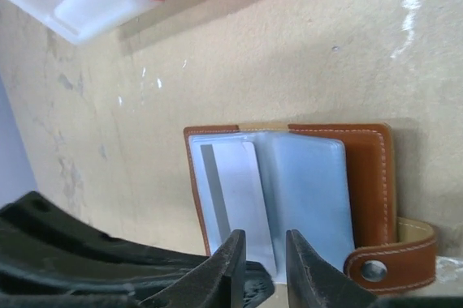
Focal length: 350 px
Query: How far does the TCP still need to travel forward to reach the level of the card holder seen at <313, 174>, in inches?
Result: 1.2in along the approach axis.
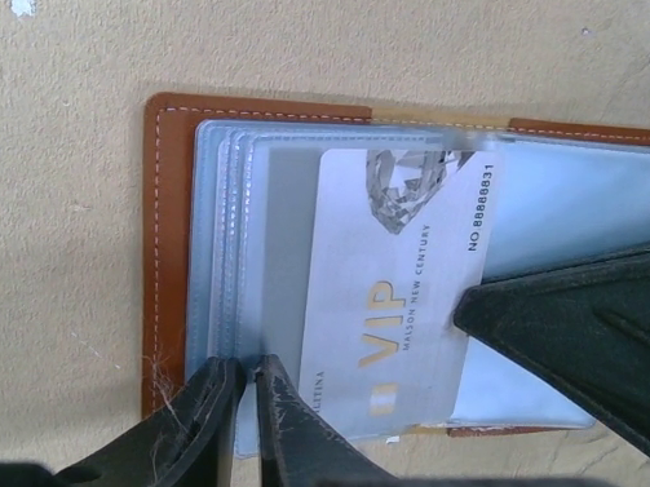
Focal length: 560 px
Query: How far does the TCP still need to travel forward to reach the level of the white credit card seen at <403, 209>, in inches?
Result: 1.2in along the approach axis.
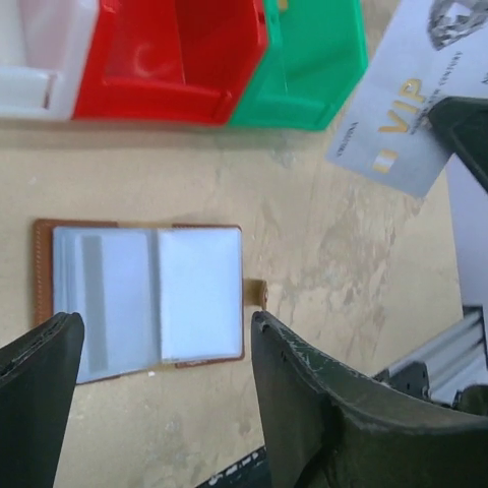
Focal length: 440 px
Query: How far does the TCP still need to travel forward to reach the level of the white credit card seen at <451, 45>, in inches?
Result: 4.2in along the approach axis.
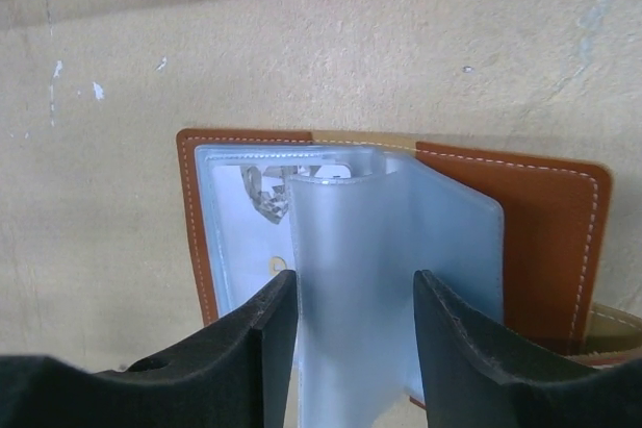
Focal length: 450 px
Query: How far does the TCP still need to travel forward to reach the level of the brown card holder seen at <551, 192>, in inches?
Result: 0.2in along the approach axis.
